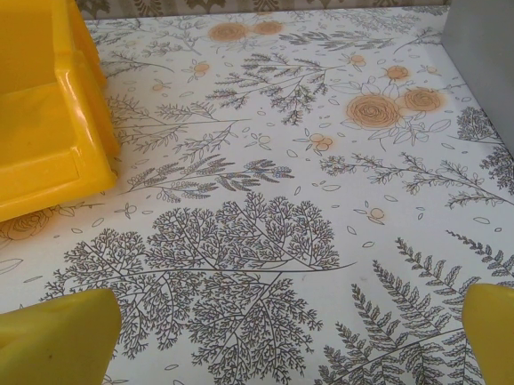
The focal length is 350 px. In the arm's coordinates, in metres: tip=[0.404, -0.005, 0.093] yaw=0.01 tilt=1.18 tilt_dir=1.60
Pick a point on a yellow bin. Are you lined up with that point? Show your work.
Yellow bin: at (44, 101)
Spot straight below the gripper: (299, 374)
Offset right in the picture ≈ -0.200 m
Offset up in the picture ≈ 0.196 m
Picture right, in the arm's axes = (cos(yaw), sin(yaw)) = (cos(0.01), sin(0.01)) = (1.000, 0.010)
Picture up, in the arm's axes = (-sin(yaw), cos(yaw)) = (-0.010, 1.000)
Move = offset right * picture right + offset up * picture up = -0.200 * (1.000, 0.010) + 0.196 * (-0.010, 1.000) = (-0.202, 0.194) m
New position = tip + move = (0.404, -0.005) + (-0.202, 0.194) = (0.202, 0.189) m
Distance to move = sqrt((-0.202)^2 + 0.194^2) = 0.280 m
Lined up (within 0.02 m)? 0.280 >= 0.02, so no
